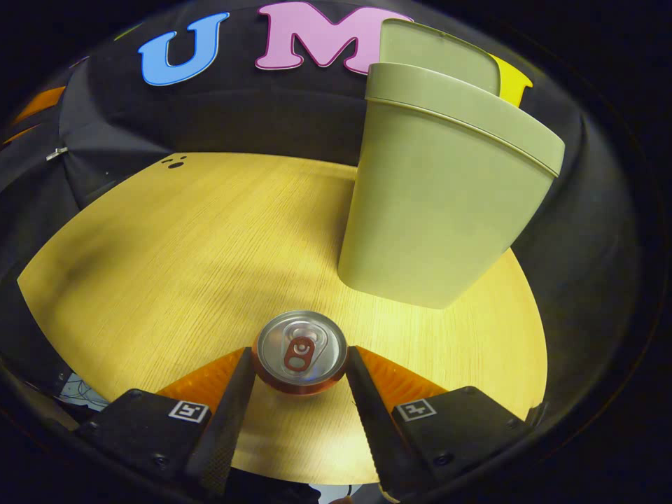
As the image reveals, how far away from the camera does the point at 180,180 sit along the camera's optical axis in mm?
461

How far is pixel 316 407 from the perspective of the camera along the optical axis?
164 millimetres

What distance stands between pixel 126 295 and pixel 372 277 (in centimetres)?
33.5

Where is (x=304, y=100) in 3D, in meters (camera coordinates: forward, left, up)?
(0.426, 0.055, 0.420)

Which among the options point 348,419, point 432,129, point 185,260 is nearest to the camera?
point 432,129

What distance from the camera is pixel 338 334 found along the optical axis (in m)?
0.133

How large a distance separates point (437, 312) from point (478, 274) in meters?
0.089

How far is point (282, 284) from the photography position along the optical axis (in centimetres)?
27.2

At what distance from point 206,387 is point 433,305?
0.275m

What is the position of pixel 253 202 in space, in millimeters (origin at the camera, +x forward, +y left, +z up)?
(406, 156, 110)

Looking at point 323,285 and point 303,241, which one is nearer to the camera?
point 323,285

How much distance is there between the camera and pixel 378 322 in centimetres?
25.2

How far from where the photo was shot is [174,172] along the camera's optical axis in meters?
0.497

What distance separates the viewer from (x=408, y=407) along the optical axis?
0.215 feet

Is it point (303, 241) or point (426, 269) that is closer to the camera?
point (426, 269)

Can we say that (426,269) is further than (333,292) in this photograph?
No

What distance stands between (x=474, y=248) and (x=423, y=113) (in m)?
0.148

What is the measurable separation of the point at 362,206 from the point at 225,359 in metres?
0.183

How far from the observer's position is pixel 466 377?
0.202m

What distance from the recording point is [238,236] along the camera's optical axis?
1.076ft

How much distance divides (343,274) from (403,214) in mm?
125

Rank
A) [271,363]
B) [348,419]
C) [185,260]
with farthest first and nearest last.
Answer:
[185,260] > [348,419] > [271,363]

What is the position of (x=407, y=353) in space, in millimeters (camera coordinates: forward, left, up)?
(224, -87, -128)
